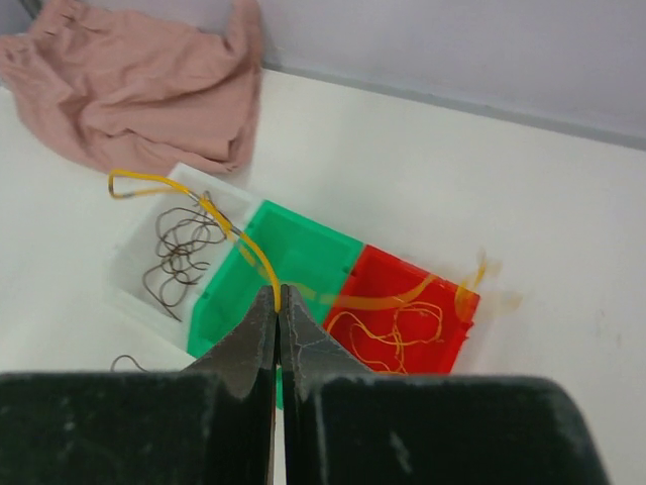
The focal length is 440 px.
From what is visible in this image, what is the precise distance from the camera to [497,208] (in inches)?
21.71

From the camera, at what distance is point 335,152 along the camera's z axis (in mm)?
599

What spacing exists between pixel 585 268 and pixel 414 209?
198 mm

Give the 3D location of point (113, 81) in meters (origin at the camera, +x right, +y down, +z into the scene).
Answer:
(-0.320, -0.246, 0.636)

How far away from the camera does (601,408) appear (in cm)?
44.9

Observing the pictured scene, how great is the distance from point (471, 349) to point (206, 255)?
1.046ft

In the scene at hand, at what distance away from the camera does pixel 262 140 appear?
612 mm

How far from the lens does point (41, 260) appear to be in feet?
1.776

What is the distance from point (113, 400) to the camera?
1.23 inches

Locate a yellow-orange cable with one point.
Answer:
[205, 210]

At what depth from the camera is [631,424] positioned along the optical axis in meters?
0.442

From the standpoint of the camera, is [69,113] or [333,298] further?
[69,113]

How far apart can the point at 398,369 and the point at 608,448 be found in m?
0.203

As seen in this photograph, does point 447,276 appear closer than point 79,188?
Yes

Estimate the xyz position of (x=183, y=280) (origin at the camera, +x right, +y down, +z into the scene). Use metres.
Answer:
(-0.170, 0.046, 0.516)

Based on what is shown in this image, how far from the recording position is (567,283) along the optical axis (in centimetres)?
50.7

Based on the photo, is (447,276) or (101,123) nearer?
(447,276)

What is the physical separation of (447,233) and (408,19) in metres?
0.276
